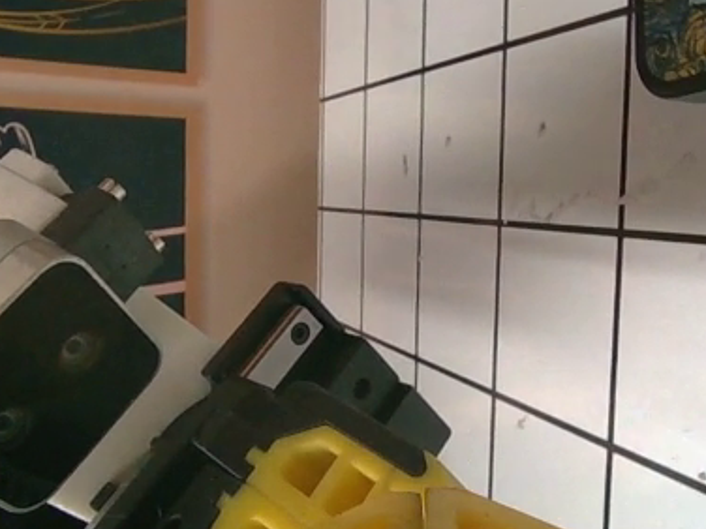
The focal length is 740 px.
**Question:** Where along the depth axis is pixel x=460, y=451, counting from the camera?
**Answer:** About 47.0 centimeters.

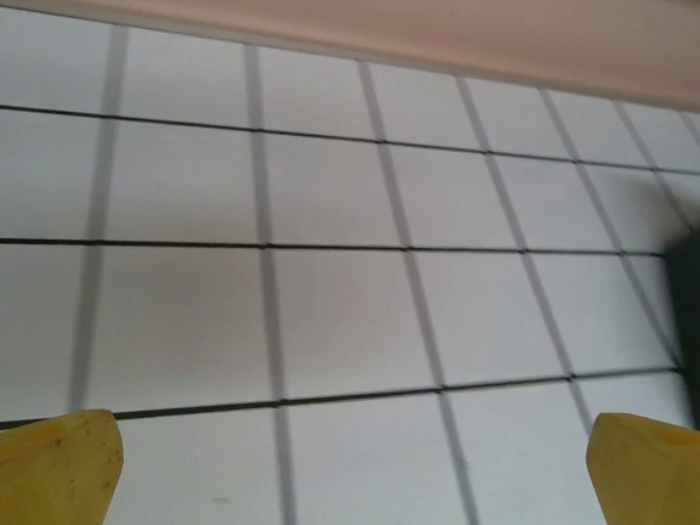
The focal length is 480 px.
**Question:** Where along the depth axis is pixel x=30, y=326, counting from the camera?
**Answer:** About 24.5 centimeters.

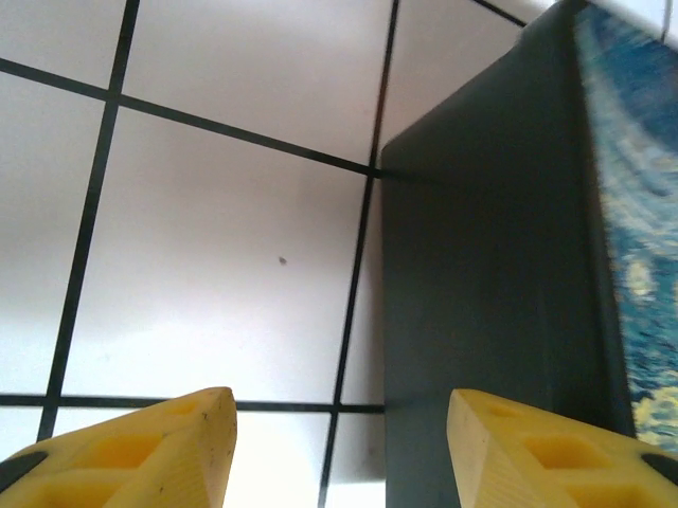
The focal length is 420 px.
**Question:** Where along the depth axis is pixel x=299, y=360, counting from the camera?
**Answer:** About 16.6 centimeters.

